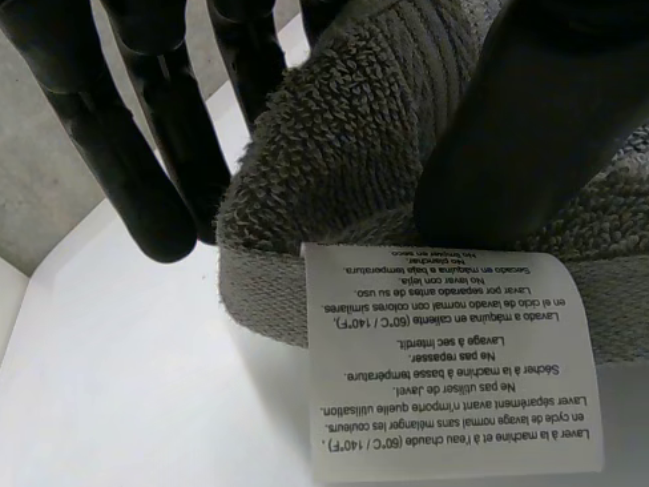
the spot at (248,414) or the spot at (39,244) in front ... the spot at (248,414)
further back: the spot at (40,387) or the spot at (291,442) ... the spot at (40,387)
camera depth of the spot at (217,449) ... 8.2in
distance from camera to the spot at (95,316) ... 15.6in
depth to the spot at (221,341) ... 10.3in
